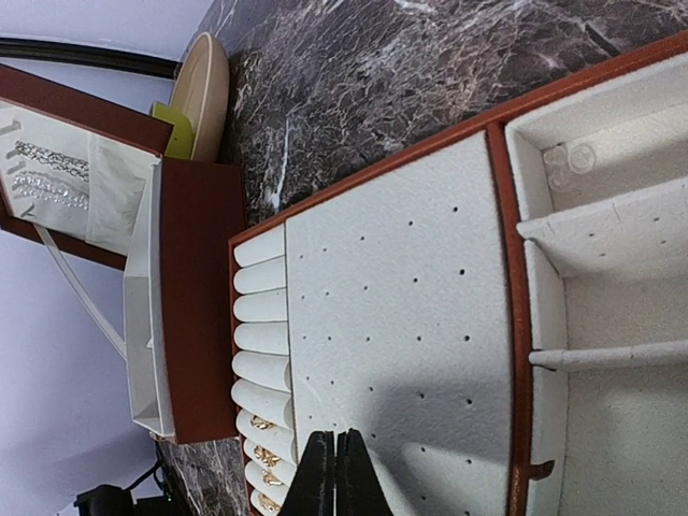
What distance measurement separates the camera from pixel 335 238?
11.6 centimetres

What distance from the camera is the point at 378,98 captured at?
13.6 cm

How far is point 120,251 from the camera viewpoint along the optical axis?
14.50 inches

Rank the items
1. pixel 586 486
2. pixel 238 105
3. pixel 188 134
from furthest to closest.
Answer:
pixel 188 134 → pixel 238 105 → pixel 586 486

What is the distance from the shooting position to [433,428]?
3.14 inches

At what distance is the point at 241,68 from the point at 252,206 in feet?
0.445

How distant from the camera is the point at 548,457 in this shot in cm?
6.0

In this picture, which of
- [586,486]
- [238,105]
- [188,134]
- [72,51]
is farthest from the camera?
[72,51]

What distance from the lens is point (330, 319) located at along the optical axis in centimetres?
11.6

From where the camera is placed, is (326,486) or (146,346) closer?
(326,486)

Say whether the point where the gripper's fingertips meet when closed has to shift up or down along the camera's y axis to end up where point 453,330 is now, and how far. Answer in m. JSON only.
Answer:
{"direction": "up", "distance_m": 0.036}

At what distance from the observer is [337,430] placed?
110mm

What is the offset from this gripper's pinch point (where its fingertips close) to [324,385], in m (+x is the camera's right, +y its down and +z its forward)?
(-0.004, -0.010, 0.023)

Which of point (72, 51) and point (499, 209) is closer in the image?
point (499, 209)

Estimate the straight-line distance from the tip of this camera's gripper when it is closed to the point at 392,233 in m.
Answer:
0.060

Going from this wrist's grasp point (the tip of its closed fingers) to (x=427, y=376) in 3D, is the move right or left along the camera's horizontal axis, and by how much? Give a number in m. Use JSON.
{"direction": "right", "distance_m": 0.022}

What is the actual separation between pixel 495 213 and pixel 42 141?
30.9 cm

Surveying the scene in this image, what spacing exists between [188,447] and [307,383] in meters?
0.346

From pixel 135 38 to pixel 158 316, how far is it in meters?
0.612

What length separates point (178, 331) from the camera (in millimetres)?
182

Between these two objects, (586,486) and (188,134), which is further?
(188,134)

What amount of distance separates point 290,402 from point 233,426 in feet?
0.221

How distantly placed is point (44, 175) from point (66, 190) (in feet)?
0.084

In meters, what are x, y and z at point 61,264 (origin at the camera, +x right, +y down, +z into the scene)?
(-0.302, 0.007, 0.332)

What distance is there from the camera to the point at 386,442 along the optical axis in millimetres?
92

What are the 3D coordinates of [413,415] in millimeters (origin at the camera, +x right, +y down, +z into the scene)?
(20, 39, 86)

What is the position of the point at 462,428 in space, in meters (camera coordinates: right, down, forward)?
(0.029, 0.038, 0.073)
